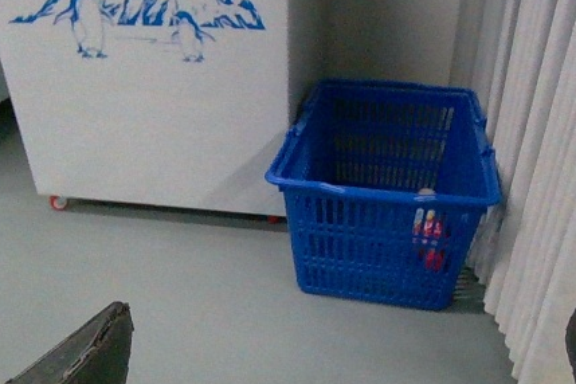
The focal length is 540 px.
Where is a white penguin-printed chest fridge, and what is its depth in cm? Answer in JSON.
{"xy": [153, 2], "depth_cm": 81.8}
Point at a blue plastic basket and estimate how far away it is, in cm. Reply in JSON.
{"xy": [373, 245], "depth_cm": 83.4}
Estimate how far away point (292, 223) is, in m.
0.835
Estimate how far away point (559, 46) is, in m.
0.609
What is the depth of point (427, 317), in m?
0.889
